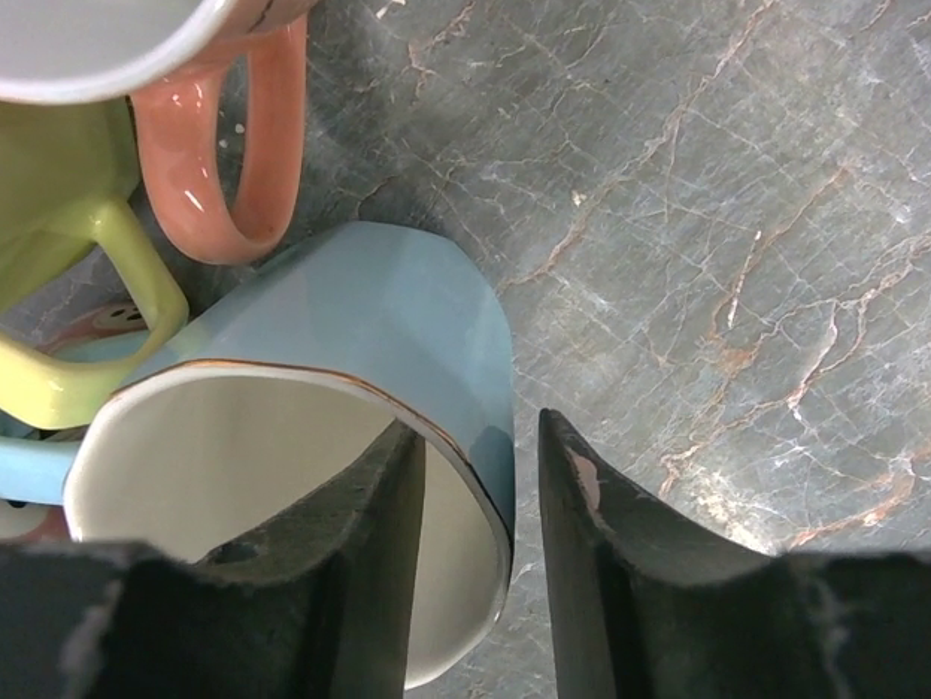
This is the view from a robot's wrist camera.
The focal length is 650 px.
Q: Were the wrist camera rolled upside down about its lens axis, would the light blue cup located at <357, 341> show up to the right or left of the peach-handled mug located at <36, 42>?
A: Left
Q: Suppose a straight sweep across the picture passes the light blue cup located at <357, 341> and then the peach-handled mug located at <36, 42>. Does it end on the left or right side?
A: Left
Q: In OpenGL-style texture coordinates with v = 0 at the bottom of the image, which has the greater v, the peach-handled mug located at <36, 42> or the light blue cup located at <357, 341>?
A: The peach-handled mug
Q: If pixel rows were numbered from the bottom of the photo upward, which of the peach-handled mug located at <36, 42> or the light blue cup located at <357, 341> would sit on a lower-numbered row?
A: The light blue cup
